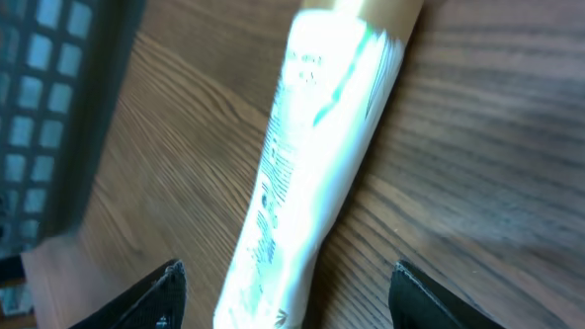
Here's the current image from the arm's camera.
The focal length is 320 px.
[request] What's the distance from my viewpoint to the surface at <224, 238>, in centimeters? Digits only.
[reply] 21.4
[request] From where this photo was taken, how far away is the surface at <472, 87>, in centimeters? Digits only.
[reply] 13.1
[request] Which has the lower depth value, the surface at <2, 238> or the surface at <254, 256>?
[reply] surface at <254, 256>
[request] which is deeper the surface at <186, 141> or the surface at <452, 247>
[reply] surface at <186, 141>
